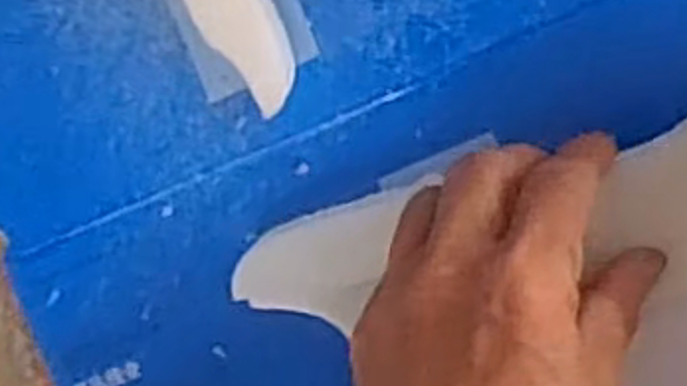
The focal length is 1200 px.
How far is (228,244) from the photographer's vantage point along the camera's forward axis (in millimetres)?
455

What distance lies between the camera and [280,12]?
0.444 meters

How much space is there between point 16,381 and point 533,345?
0.750 ft

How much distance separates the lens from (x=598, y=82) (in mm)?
427

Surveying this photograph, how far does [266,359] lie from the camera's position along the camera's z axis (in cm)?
46.1

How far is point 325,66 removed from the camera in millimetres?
445

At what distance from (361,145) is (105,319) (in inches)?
4.65

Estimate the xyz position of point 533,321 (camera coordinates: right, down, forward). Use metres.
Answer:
(0.054, 0.036, 0.335)

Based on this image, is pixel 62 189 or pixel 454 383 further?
pixel 62 189

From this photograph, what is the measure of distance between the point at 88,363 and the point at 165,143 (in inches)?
3.50

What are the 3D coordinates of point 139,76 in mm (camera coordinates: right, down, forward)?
(-76, -44, 461)

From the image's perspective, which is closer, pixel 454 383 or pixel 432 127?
pixel 454 383

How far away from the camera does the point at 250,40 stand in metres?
0.438

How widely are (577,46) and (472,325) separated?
0.446 ft

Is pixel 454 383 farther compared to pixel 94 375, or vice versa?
pixel 94 375

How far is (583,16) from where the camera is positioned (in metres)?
0.427

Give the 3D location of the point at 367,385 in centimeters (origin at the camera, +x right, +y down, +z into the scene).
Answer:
(0.7, 5.9, 36.6)

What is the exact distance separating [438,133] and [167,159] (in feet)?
0.338

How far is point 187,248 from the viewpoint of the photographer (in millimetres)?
459

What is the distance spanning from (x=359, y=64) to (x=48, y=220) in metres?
0.134

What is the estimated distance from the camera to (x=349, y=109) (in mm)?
445
